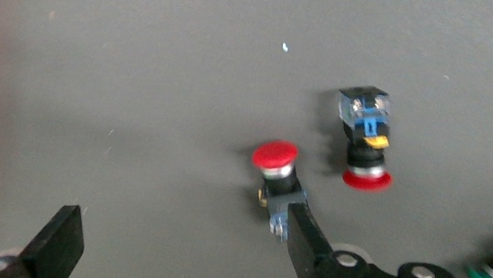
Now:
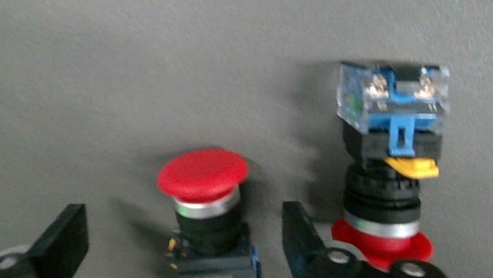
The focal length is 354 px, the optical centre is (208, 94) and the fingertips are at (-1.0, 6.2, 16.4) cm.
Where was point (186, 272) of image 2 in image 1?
[271, 202]
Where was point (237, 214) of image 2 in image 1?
[293, 172]
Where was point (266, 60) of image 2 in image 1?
[300, 92]
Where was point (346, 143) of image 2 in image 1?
[345, 131]
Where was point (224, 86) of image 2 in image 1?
[278, 108]
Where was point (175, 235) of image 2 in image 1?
[261, 187]
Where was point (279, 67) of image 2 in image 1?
[307, 95]
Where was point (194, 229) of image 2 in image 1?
[273, 182]
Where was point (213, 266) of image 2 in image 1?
[284, 199]
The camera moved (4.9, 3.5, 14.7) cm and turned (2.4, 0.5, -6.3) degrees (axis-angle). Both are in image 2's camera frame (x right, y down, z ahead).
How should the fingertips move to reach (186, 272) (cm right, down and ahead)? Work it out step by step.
Same point in image 1: (271, 202)
Lens distortion: small
Without the rotation = (271, 202) rotated by (-2.4, -0.5, 6.3) degrees = (255, 224)
Shift in x = 255 − 186 = 69 px
Pixels from centre = 255 − 208 = 47 px
Depth = (focal length × move right − pixels from centre × move ahead) ÷ shift = (354 × 4.9 − 47 × 14.7) ÷ 69 = (1734.6 − 690.9) ÷ 69 = 1043.7 ÷ 69 = 15.1 cm
Right of the camera = (x − centre x) × depth ÷ focal length = (186 − 208) × 15.1 ÷ 354 = -0.9 cm
Down from the camera = (y − centre y) × depth ÷ focal length = (272 − 94) × 15.1 ÷ 354 = 7.6 cm
From the fingertips = (right, down, depth) − fingertips = (-0.9, 7.6, 15.1) − (-1.0, 6.2, 16.4) = (0.1, 1.4, -1.3) cm
If I closed now, would that point be between the fingertips? maybe
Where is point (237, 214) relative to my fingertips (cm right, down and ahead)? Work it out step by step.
Same point in image 1: (293, 172)
Lens distortion: small
Without the rotation = (293, 172) rotated by (-2.4, -0.5, 6.3) degrees = (281, 196)
Shift in x = 281 − 237 = 44 px
Pixels from centre = 281 − 208 = 73 px
Depth = (focal length × move right − pixels from centre × move ahead) ÷ shift = (354 × 4.9 − 73 × 14.7) ÷ 44 = (1734.6 − 1073.1) ÷ 44 = 661.5 ÷ 44 = 15.0 cm
Right of the camera = (x − centre x) × depth ÷ focal length = (237 − 208) × 15.0 ÷ 354 = 1.2 cm
Down from the camera = (y − centre y) × depth ÷ focal length = (214 − 94) × 15.0 ÷ 354 = 5.1 cm
From the fingertips = (right, down, depth) − fingertips = (1.2, 5.1, 15.0) − (-1.0, 6.2, 16.4) = (2.2, -1.1, -1.4) cm
If I closed now, would that point be between the fingertips? maybe
